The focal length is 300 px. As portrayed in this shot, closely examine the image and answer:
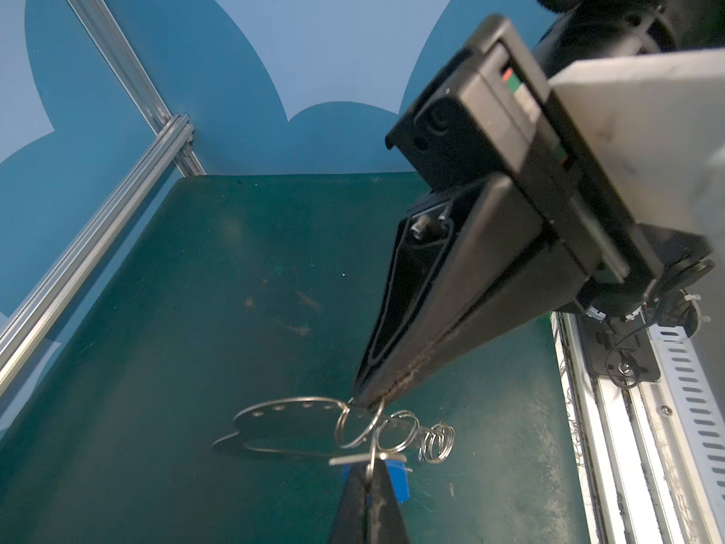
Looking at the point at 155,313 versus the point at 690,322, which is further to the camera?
the point at 155,313

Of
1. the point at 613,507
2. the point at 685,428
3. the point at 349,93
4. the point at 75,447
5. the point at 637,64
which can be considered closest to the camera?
the point at 637,64

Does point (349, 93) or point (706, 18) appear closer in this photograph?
point (706, 18)

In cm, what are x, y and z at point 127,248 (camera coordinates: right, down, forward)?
(-42.6, -3.7, 55.9)

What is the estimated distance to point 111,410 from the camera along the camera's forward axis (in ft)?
1.296

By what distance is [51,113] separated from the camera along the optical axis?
0.473 m

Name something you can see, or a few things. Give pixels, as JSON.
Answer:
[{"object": "blue-headed key", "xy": [396, 476]}, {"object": "grey keyring plate", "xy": [284, 424]}, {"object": "small silver split ring", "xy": [374, 442]}]

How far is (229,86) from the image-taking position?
58.4 centimetres

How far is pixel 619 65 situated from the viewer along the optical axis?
0.081 meters

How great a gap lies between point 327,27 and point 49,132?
435 mm

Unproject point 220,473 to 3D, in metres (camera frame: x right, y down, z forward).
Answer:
(-0.163, 0.217, 0.334)

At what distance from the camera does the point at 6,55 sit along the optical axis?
42.6cm

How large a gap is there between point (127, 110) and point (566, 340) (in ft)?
2.646

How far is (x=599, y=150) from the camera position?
9.4 centimetres

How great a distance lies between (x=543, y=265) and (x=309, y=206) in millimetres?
526

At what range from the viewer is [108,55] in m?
0.547

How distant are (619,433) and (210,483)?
18.11 inches

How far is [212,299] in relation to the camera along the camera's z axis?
483 mm
